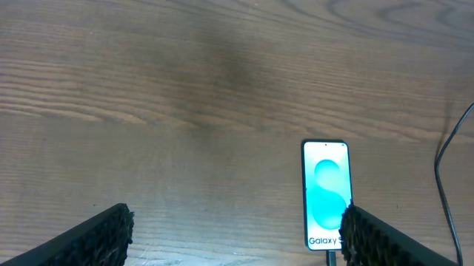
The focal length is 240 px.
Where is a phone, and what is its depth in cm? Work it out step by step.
Location: (324, 152)
Edges: (325, 139), (329, 249)
Apparent size = √((329 - 325)² + (249 - 139)²) = 110 px
Real size ≈ 15.8 cm
Depth = focal length · real size / apparent size = 240 · 15.8 / 110 = 34.5 cm
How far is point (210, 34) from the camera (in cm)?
38.7
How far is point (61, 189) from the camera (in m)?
0.307
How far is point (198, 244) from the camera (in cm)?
32.0
